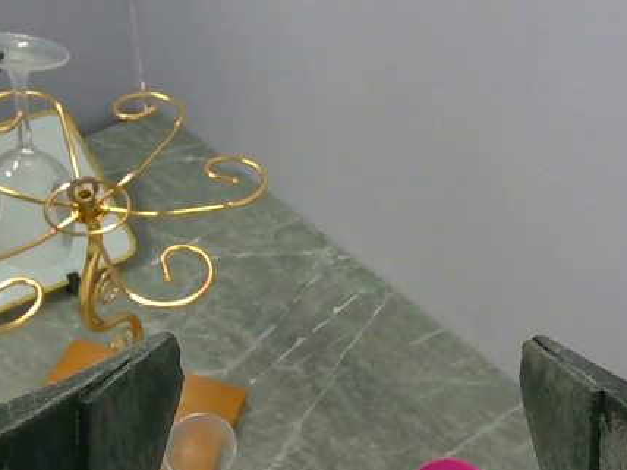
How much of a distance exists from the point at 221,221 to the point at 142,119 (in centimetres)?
27.1

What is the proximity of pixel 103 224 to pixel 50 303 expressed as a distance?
0.427 ft

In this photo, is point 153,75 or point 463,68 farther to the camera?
point 153,75

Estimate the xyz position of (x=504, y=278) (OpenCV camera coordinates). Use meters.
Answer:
(0.229, 0.052, 0.671)

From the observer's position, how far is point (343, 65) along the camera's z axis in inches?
27.41

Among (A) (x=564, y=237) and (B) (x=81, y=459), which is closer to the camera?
(B) (x=81, y=459)

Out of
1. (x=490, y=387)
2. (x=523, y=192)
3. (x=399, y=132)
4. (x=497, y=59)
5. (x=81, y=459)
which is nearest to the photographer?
(x=81, y=459)

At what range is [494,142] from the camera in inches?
23.37

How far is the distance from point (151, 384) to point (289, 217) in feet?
2.535

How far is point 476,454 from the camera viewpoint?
2.168 ft

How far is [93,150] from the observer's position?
3.106 ft

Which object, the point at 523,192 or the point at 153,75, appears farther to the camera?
the point at 153,75

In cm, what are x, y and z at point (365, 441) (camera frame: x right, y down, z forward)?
(6.1, 24.2, 65.8)

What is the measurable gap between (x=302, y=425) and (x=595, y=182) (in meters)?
0.416

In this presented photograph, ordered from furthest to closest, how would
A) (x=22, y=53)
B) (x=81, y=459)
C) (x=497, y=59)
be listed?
(x=497, y=59), (x=22, y=53), (x=81, y=459)

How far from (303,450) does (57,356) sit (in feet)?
1.012

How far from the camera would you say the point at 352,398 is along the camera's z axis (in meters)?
0.696

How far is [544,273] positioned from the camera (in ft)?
2.047

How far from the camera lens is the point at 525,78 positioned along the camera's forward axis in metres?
0.536

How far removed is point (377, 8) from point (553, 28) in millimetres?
198

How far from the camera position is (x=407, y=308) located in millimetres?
804

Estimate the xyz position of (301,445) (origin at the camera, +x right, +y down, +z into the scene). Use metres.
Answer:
(-0.014, 0.241, 0.648)

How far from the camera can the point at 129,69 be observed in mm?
1007
